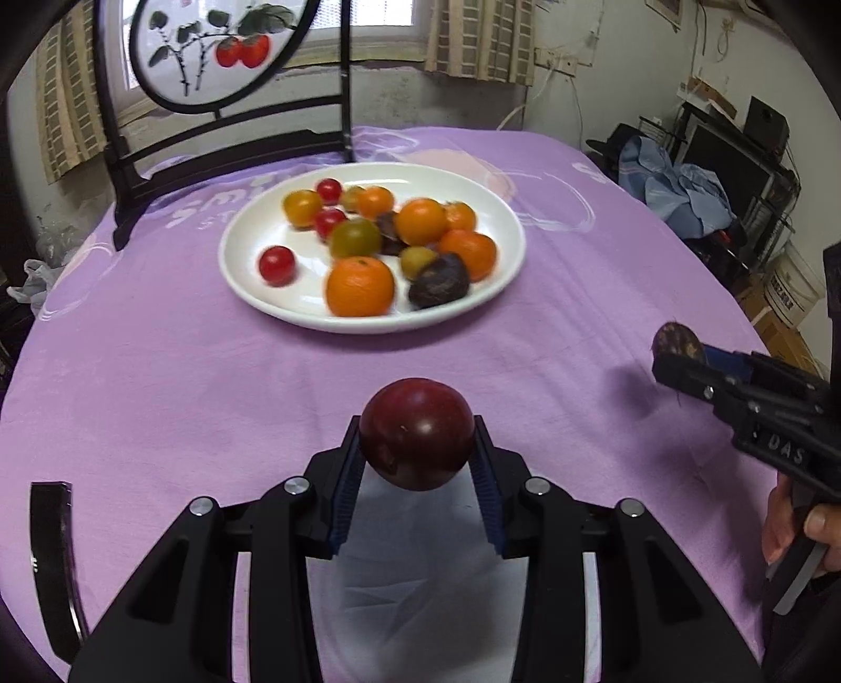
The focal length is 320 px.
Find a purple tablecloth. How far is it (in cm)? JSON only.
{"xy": [184, 379], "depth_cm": 18.2}
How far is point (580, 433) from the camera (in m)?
0.18
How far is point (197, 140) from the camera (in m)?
0.70
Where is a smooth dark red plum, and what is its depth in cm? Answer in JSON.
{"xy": [417, 434], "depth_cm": 9.2}
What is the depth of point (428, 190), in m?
0.32
